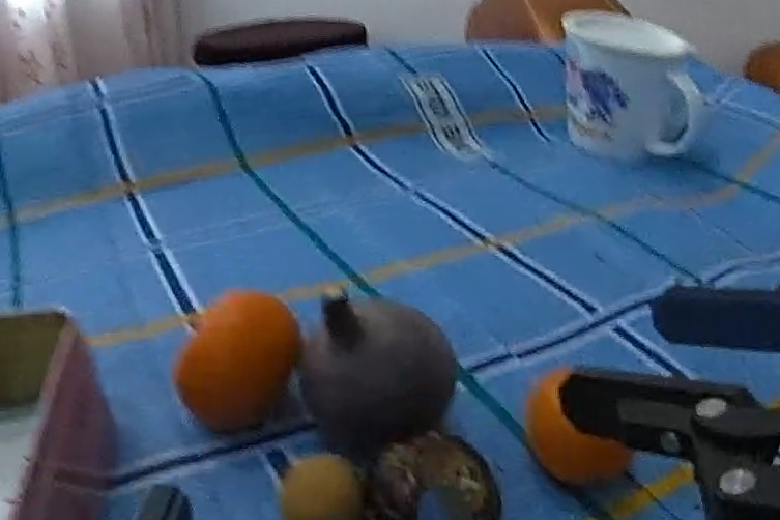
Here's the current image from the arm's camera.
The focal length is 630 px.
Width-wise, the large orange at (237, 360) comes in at 3.5 centimeters.
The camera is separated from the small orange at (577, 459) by 17.3 centimeters.
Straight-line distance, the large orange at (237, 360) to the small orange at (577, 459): 10.8 centimeters.
